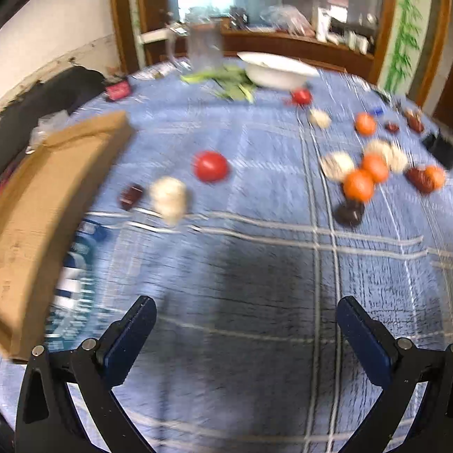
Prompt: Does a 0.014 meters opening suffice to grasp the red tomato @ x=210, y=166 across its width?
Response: No

